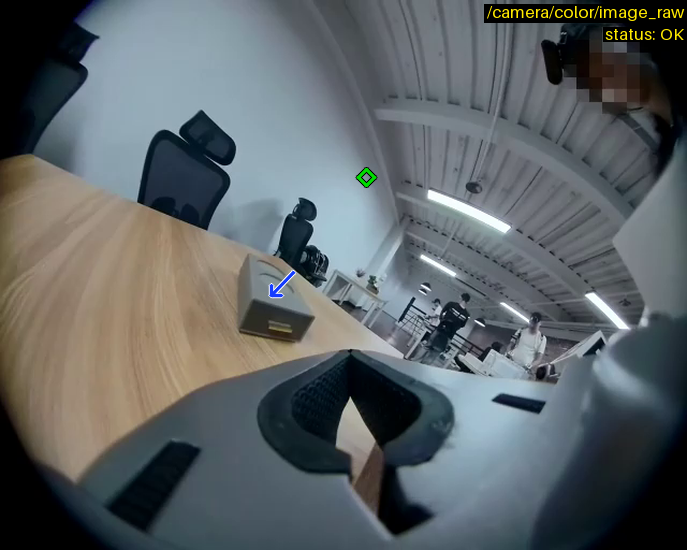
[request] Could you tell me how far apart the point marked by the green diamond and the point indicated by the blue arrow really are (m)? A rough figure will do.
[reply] 2.6
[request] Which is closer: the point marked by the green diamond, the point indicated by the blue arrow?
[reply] point indicated by the blue arrow
